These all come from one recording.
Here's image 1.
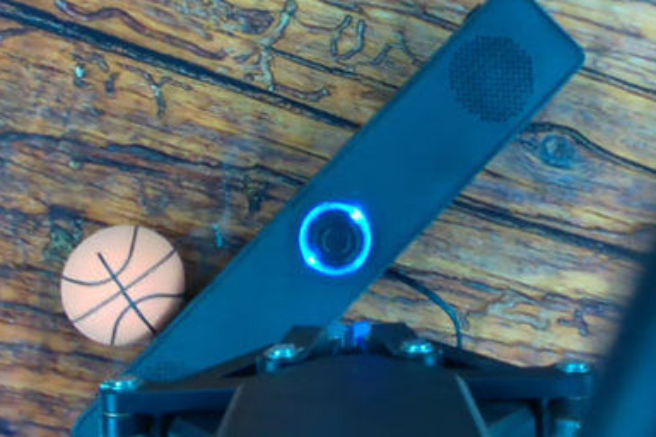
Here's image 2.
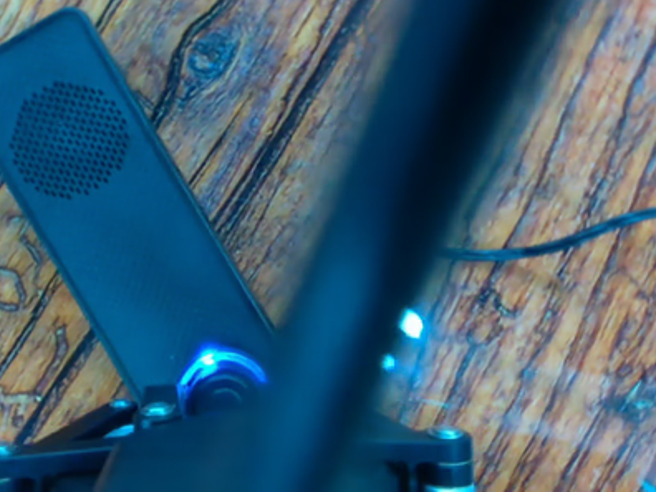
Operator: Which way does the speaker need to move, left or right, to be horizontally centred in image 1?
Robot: left
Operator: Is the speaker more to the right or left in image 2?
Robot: left
